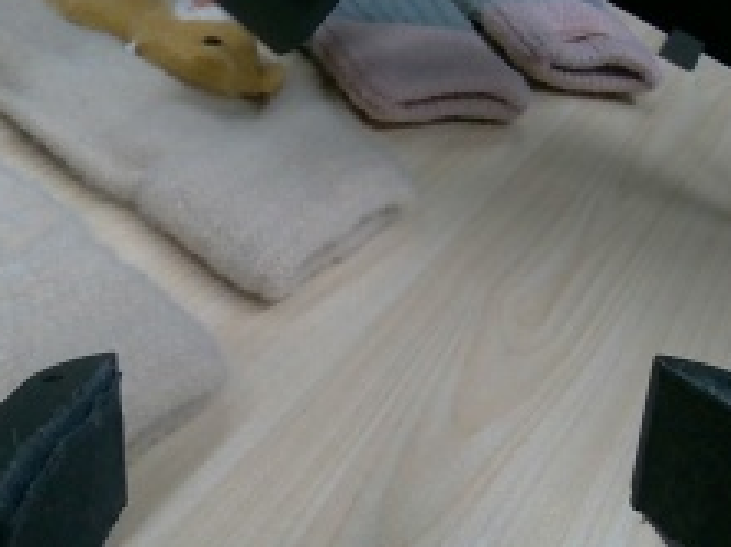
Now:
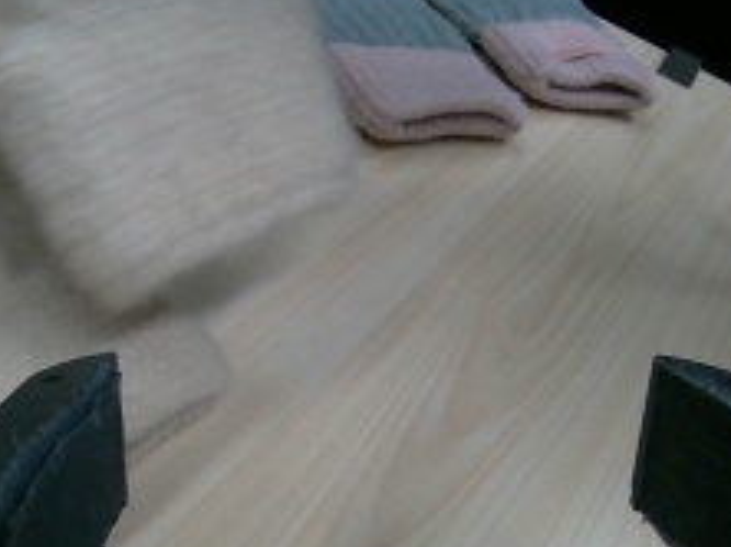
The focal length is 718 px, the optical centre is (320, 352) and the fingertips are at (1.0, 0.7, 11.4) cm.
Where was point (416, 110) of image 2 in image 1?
[418, 90]
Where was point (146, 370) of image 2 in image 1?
[138, 368]
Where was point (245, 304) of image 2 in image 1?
[240, 295]
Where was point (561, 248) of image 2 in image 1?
[566, 237]
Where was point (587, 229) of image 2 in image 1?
[592, 216]
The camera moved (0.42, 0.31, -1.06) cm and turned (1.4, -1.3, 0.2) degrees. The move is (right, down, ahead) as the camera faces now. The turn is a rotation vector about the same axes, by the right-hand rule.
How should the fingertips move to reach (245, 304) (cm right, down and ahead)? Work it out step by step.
Same point in image 1: (240, 295)
Lens distortion: small
Corrected for the turn = (240, 295) rotated by (-1.4, 1.3, -0.2) degrees = (256, 313)
Parallax in x = 256 - 245 = 11 px
Pixels from centre = 256 - 320 = -64 px
Depth = (focal length · move right - pixels from centre · move ahead) / parallax = (718 · 0.42 - (-64) · (-1.06)) / 11 = (301.56 - 67.84) / 11 = 233.72 / 11 = 21.2 cm
Right of the camera = (x - centre x) · depth / focal length = (245 - 320) · 21.2 / 718 = -2.2 cm
Down from the camera = (y - centre y) · depth / focal length = (304 - 352) · 21.2 / 718 = -1.4 cm
Offset = (right, down, depth) - fingertips = (-2.2, -1.4, 21.2) - (1.0, 0.7, 11.4) = (-3.2, -2.1, 9.8) cm
Between the fingers? no
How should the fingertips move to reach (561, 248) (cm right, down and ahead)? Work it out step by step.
Same point in image 1: (566, 237)
Lens distortion: small
Corrected for the turn = (566, 237) rotated by (-1.4, 1.3, -0.2) degrees = (583, 253)
Parallax in x = 583 - 561 = 22 px
Pixels from centre = 583 - 320 = 263 px
Depth = (focal length · move right - pixels from centre · move ahead) / parallax = (718 · 0.42 - 263 · (-1.06)) / 22 = (301.56 - (-278.78)) / 22 = 580.34 / 22 = 26.4 cm
Right of the camera = (x - centre x) · depth / focal length = (561 - 320) · 26.4 / 718 = 8.9 cm
Down from the camera = (y - centre y) · depth / focal length = (248 - 352) · 26.4 / 718 = -3.8 cm
Offset = (right, down, depth) - fingertips = (8.9, -3.8, 26.4) - (1.0, 0.7, 11.4) = (7.9, -4.5, 15.0) cm
Between the fingers? no
